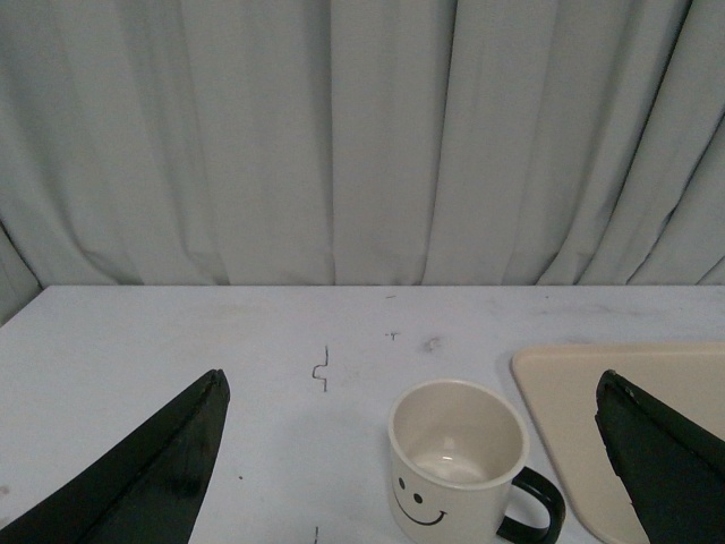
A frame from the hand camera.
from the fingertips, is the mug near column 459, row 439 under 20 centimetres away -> no
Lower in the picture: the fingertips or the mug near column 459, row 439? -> the mug near column 459, row 439
